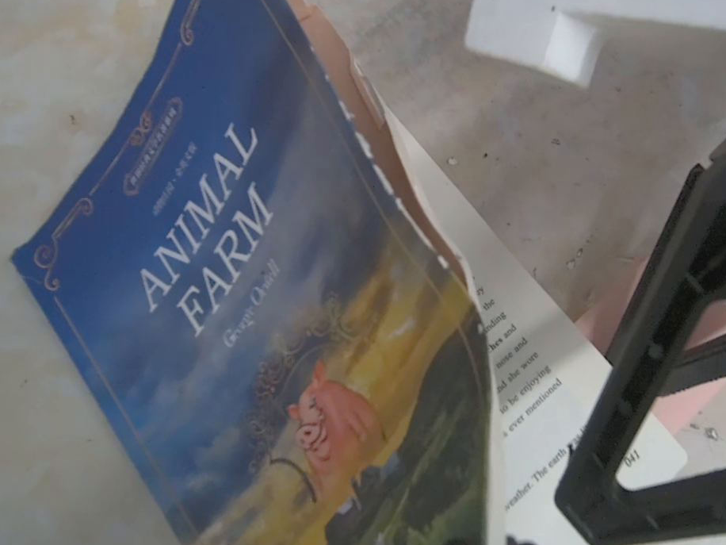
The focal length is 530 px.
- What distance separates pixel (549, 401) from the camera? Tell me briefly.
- I'd say 17.9 centimeters.
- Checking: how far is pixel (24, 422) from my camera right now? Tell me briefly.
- It's about 21.1 centimeters away.
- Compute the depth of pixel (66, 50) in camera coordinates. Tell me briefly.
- Somewhere near 24.6 centimeters.
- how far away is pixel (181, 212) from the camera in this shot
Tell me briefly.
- That's 18.1 centimeters.
